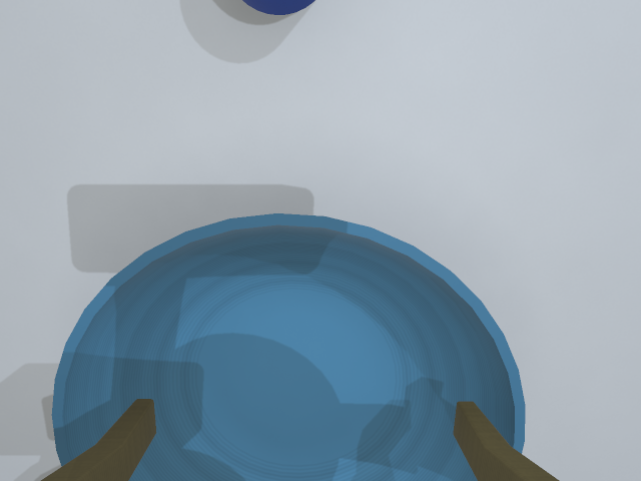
1. In this picture, pixel (436, 391) is left of the gripper or right?
right
2. How far away along the pointing direction is the bowl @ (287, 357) from the gripper fingertips in m?
0.027
3. is pixel (180, 285) on the gripper's right side
True or false?
False.
4. vertical distance from gripper axis to the bowl (end-effector frame) in m? Use signs: + is down.
-0.005
